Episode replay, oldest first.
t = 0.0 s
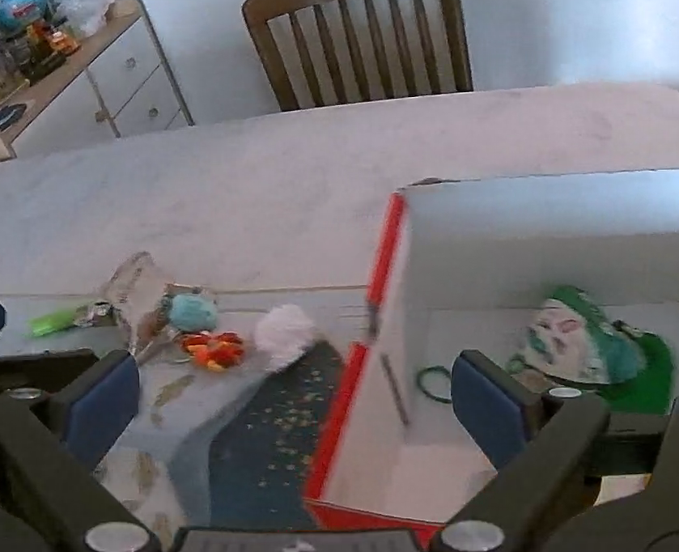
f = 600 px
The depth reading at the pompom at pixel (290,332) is 0.425 m.
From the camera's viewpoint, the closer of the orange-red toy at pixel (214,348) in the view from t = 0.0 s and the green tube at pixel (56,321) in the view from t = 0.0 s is the orange-red toy.
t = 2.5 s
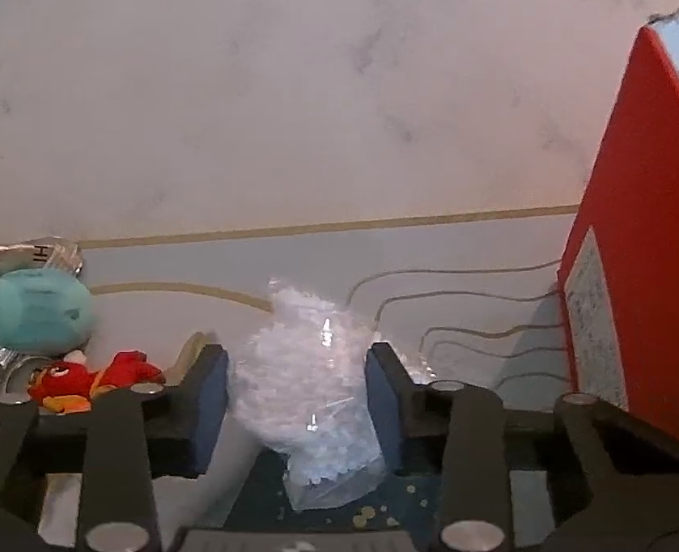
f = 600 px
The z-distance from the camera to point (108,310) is 0.213 m.
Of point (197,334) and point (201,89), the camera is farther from point (201,89).
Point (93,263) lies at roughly 0.224 m from the camera.
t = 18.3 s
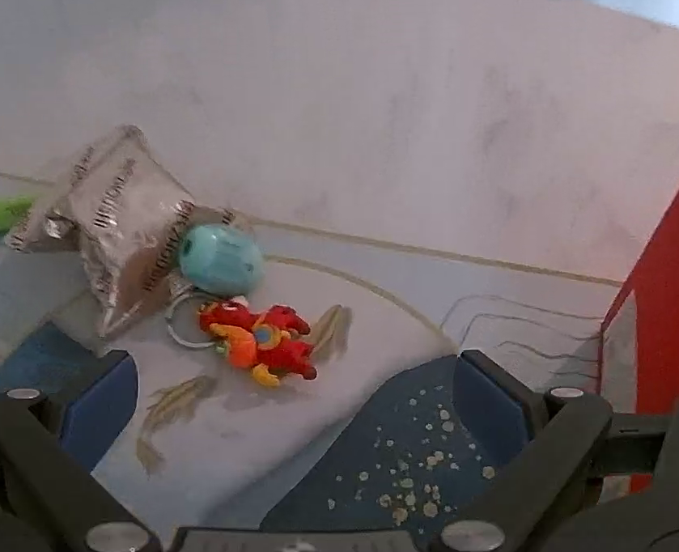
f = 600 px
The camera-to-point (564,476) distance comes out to 0.072 m.
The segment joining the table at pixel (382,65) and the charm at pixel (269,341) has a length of 0.223 m.
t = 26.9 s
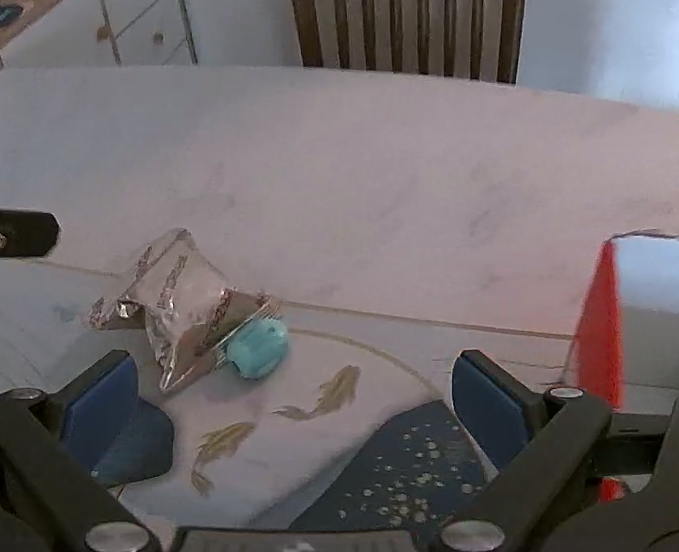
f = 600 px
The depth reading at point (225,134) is 0.532 m.
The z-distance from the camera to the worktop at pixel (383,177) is 0.473 m.
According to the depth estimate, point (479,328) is 0.366 m from the camera.
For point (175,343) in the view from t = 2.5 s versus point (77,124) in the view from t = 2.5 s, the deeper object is point (77,124) in the view from t = 2.5 s.
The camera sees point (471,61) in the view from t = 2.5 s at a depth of 0.261 m.
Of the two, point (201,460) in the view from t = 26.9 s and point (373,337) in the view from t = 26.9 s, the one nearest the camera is point (201,460) in the view from t = 26.9 s.
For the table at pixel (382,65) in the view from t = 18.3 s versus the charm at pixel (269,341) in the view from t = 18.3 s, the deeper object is the table.
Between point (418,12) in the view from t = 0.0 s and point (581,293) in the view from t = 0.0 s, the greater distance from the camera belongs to point (418,12) in the view from t = 0.0 s.
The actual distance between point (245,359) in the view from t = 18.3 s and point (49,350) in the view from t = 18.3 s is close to 0.097 m.
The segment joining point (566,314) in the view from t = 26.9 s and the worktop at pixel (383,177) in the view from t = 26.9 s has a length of 0.185 m.
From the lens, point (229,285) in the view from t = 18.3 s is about 0.268 m away.
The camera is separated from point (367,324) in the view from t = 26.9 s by 0.376 m.
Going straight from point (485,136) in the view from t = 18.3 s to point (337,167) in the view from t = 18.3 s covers 0.093 m.
